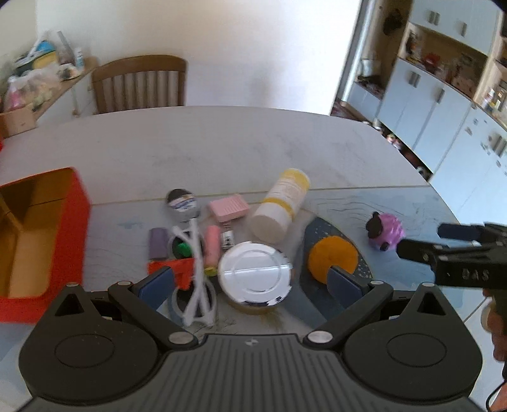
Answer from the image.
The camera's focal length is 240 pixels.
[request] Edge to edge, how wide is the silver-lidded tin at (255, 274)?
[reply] roughly 7.4cm
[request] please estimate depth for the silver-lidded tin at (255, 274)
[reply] roughly 22.7cm
